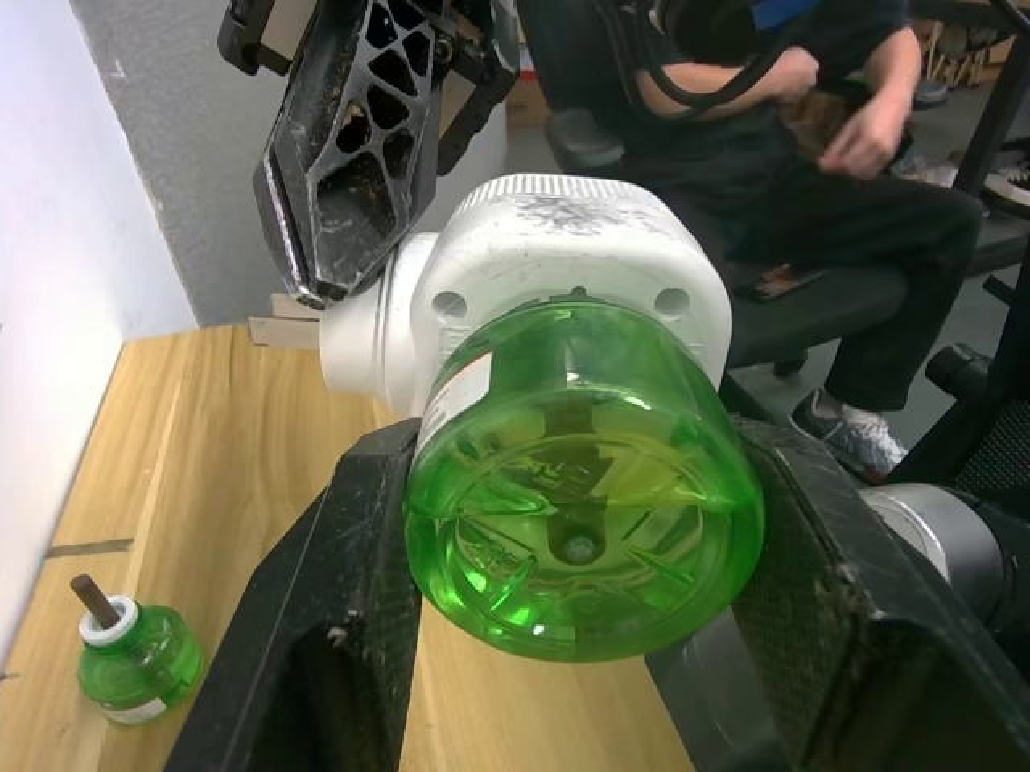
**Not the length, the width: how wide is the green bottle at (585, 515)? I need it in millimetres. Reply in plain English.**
To grasp the green bottle at (585, 515), the gripper must open about 40 millimetres.

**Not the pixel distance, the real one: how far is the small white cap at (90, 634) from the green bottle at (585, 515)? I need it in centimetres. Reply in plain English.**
The segment joining the small white cap at (90, 634) and the green bottle at (585, 515) has a length of 27.2 centimetres.

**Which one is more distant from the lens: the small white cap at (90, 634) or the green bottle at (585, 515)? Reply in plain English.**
Between the small white cap at (90, 634) and the green bottle at (585, 515), the more distant from the lens is the small white cap.

